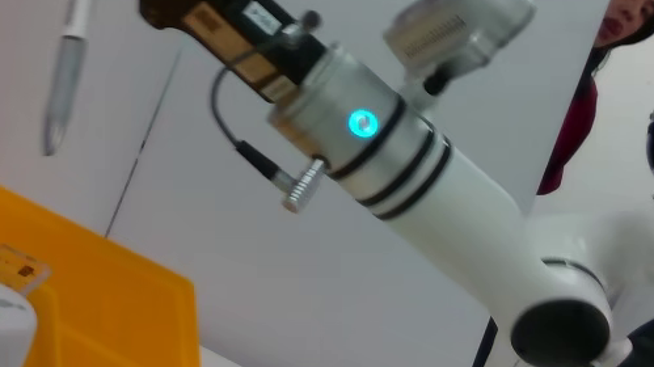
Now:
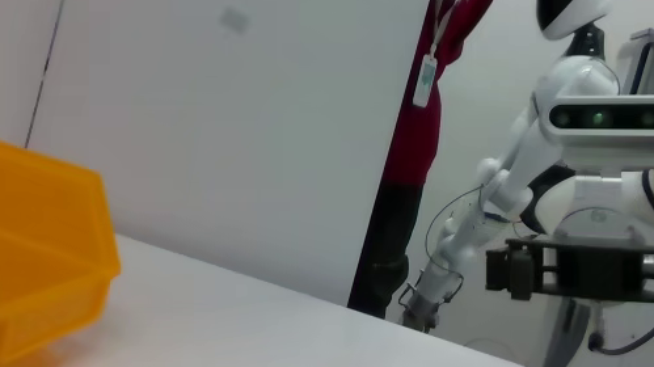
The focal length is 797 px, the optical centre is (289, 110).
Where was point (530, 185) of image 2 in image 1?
[629, 336]
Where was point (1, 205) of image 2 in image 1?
[82, 304]
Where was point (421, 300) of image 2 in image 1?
out of view
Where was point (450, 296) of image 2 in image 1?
out of view
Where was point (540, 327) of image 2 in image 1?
out of view
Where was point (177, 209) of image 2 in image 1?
[258, 321]
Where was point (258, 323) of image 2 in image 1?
out of view
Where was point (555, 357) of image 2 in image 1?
out of view
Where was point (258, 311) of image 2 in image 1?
out of view
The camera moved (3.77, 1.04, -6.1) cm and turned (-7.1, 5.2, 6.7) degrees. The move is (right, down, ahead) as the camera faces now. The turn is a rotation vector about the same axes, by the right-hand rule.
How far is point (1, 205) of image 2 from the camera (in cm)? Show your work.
In image 1: (82, 304)
Lens distortion: small
With the camera's turn undone = (82, 304) rotated by (7.1, -5.2, -6.7) degrees = (28, 233)
Parallax in y = 233 - 205 = 28 px
Pixels from centre = 233 - 110 = 123 px
Depth = (focal length · move down - pixels from centre · move ahead) / parallax = (797 · 1.04 - 123 · (-6.1)) / 28 = (828.88 - (-750.3)) / 28 = 1579.18 / 28 = 56.4 cm
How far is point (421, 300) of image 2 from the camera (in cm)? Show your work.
In image 1: out of view, so can't triangulate
Estimated depth ≈ 201.4 cm
